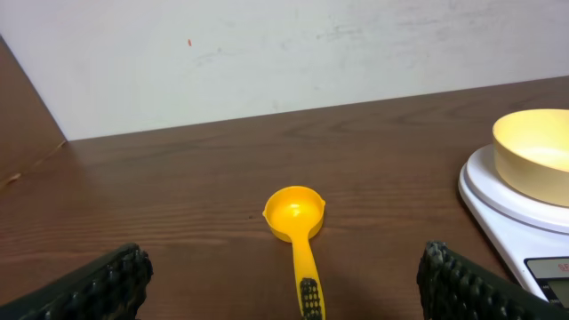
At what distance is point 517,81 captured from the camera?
0.580 meters

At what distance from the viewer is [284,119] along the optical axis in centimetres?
56.2

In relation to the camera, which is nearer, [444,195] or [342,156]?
[444,195]

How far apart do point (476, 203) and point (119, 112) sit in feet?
2.219

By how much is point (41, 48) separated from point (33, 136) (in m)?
0.178

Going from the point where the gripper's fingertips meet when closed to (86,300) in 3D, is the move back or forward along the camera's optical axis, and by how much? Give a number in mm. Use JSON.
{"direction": "back", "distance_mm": 24}

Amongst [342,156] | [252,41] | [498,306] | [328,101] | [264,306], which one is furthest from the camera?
[328,101]

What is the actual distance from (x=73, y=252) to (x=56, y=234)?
0.059 metres

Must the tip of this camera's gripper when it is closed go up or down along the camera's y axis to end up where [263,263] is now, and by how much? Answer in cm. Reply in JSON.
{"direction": "down", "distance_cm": 7.0}

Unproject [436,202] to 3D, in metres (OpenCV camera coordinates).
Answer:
(0.168, 0.047, 0.324)

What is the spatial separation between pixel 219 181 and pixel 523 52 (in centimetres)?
61.9

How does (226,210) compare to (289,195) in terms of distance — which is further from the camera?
(226,210)

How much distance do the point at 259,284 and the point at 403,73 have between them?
19.50 inches

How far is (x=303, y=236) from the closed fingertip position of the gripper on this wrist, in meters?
0.209

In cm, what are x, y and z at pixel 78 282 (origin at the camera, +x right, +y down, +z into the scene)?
(-5.0, 2.9, 6.9)

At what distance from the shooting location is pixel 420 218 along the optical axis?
0.308 meters

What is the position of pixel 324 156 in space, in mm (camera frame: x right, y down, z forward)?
(56, -6, 436)

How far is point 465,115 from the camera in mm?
476

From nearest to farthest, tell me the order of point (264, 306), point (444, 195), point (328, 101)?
point (264, 306)
point (444, 195)
point (328, 101)

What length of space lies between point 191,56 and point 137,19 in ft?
0.373

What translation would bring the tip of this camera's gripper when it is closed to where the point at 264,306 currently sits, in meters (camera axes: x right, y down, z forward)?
(-0.019, 0.094, 0.156)

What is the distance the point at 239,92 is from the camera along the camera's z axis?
604 millimetres

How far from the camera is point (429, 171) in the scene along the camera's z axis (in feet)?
1.214

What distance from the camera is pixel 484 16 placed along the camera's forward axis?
520 mm

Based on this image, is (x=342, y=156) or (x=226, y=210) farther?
(x=342, y=156)

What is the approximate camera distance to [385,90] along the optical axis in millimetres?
594

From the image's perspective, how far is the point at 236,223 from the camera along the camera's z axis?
1.121 feet
